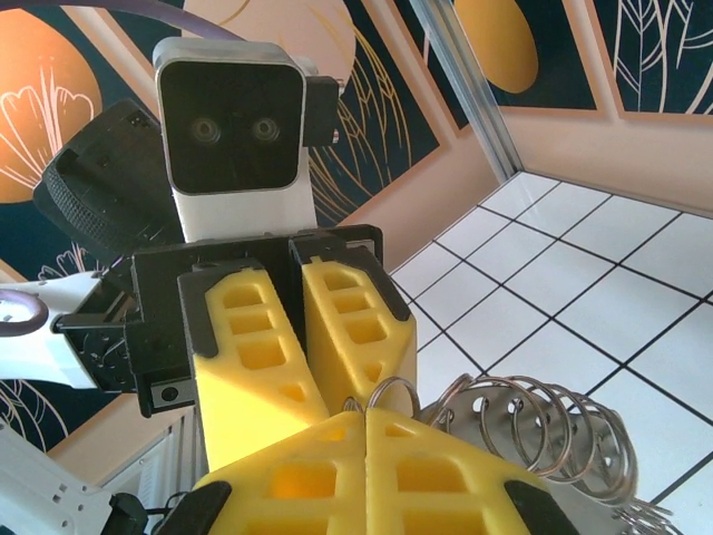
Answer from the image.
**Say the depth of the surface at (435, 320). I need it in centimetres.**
61.8 centimetres or so.

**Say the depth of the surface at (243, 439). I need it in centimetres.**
10.3 centimetres or so.

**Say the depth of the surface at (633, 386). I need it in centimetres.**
39.9 centimetres or so.

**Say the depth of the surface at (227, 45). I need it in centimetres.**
13.2 centimetres or so.

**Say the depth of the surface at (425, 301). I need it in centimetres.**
66.2 centimetres or so.

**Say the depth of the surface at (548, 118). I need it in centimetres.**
65.3 centimetres or so.

